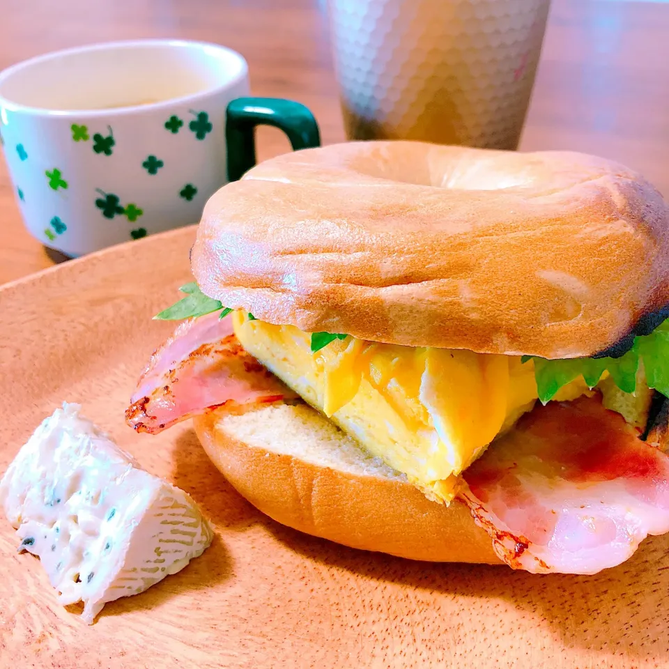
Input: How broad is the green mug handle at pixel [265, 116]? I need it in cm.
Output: approximately 2.9 cm
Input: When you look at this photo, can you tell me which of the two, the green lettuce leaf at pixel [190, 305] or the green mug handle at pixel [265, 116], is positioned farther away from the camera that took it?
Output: the green mug handle
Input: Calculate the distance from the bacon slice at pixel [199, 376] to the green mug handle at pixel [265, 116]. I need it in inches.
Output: approximately 4.4 in
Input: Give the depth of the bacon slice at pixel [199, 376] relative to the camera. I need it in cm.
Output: approximately 26.0 cm
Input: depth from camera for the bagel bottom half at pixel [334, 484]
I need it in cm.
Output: approximately 23.6 cm
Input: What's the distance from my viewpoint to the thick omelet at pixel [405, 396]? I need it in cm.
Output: approximately 22.6 cm
